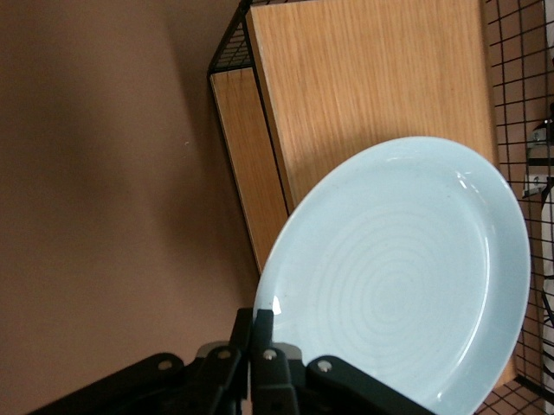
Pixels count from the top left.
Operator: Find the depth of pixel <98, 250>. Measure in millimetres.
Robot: 304 mm.
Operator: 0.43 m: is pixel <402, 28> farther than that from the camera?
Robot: no
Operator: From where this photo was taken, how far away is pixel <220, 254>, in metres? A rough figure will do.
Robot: Estimated at 0.34 m.
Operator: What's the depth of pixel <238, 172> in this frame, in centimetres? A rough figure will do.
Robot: Depth: 32 cm.
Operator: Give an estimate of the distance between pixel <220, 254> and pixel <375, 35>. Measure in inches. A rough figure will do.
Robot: Around 9 in, point to point.
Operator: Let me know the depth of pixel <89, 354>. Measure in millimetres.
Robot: Somewhere near 309 mm.
